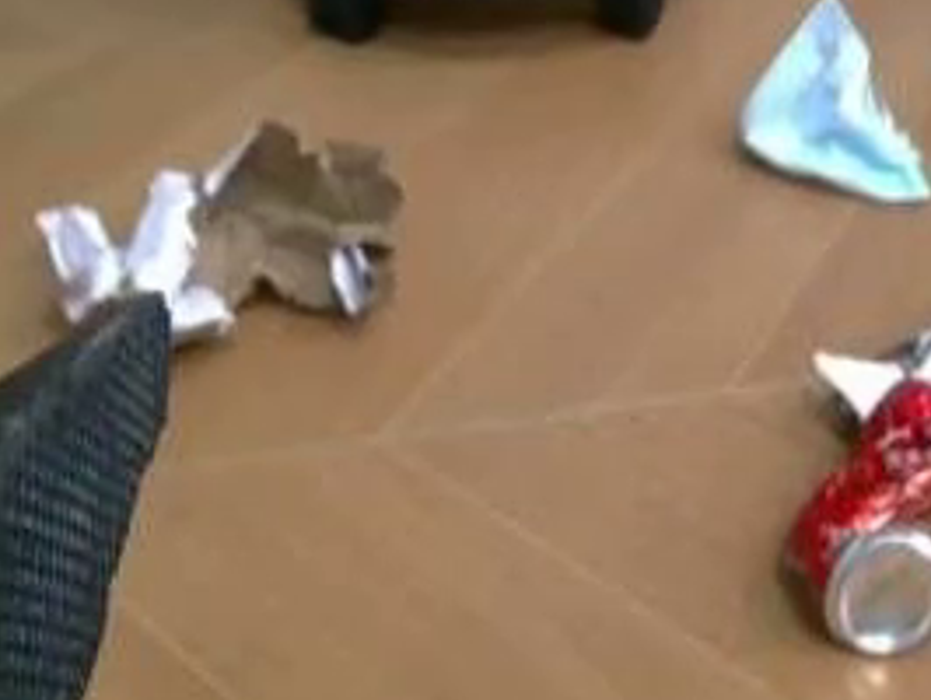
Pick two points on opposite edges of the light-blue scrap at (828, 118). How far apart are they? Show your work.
True span: about 9.8 cm
Edge pixels: (749, 156), (879, 95)
Apparent span = sqrt((879 - 749)^2 + (156 - 95)^2) = 144 px
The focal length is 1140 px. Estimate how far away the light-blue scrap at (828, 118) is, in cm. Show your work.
Depth = focal length * true span / apparent span = 1140 * 9.8 / 144 = 77.6 cm
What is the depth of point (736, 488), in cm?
60.7
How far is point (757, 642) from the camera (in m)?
0.54
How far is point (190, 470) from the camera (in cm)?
60.5
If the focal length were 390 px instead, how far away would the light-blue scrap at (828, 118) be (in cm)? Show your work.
Depth = focal length * true span / apparent span = 390 * 9.8 / 144 = 26.5 cm
